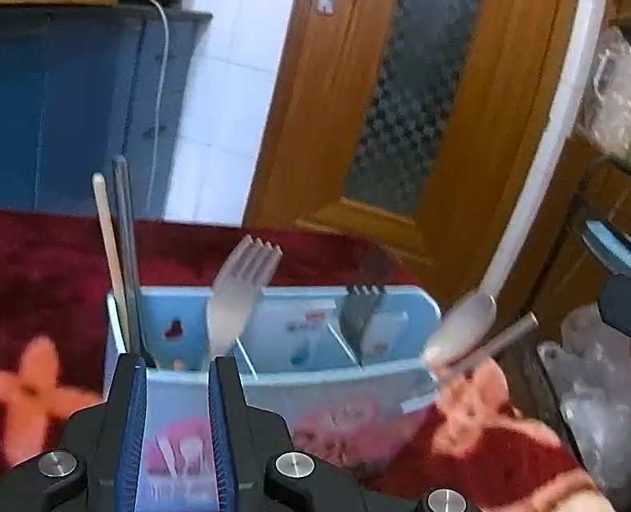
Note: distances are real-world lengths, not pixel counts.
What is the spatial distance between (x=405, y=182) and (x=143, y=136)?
81.6 centimetres

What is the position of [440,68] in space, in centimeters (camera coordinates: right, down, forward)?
(40.1, -54.6, 138.0)

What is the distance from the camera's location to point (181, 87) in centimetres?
148.8

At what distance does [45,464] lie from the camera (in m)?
0.070

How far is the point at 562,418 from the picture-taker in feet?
1.658

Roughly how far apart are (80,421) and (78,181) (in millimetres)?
1114

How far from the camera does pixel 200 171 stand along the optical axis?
1.661 meters

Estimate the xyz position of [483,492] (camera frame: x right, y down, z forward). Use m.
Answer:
(0.130, 0.165, 0.312)

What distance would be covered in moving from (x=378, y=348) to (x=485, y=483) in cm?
13.7

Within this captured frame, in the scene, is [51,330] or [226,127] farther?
[226,127]

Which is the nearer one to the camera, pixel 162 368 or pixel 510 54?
pixel 162 368

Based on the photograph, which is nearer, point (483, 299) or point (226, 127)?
point (483, 299)

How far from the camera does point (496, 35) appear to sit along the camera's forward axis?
132.0 cm

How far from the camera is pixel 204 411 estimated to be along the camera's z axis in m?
0.193

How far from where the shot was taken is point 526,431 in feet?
1.265

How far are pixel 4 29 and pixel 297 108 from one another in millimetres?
927

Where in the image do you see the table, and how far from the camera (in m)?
(0, 285), 0.325 m

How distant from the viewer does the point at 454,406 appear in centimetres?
40.3
